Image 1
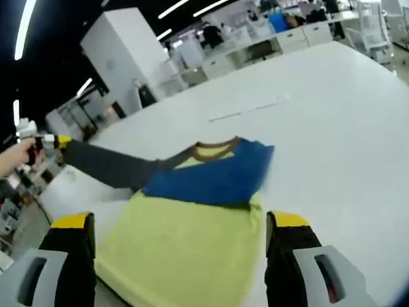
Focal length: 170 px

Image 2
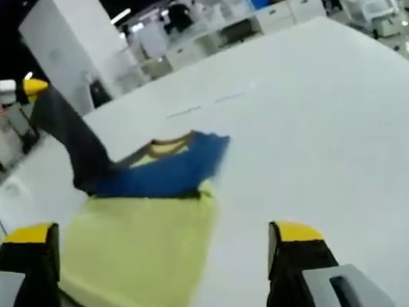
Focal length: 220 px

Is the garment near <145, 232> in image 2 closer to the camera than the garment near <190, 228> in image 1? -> No.
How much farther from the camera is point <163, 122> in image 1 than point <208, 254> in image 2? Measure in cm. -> 59.1 cm.
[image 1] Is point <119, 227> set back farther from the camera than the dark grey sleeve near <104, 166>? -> No.
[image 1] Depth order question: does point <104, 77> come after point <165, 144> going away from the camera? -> Yes.
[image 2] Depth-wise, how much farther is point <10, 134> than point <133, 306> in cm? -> 415.5 cm.
